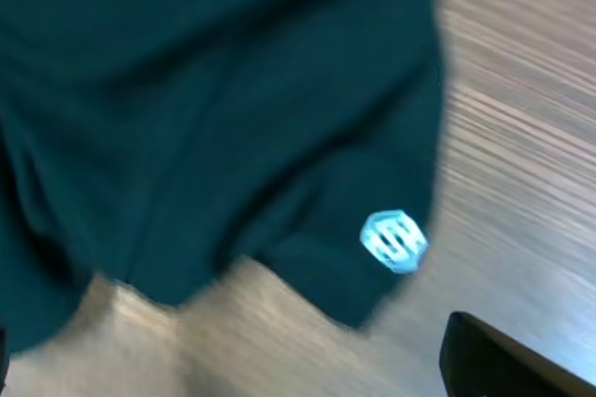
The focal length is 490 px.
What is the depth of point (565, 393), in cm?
6.3
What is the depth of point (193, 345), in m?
0.176
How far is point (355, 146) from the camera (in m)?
0.151
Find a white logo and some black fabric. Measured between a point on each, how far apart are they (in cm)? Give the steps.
White logo: at (393, 238), depth ≈ 15.4 cm
Black fabric: at (104, 81), depth ≈ 13.3 cm
Offset across the image ≈ 9.7 cm
Depth offset = 15.4 - 13.3 = 2.1 cm
Straight-line distance = √(offset across the image² + depth offset²) = √(9.7² + 2.1²) = 9.9 cm
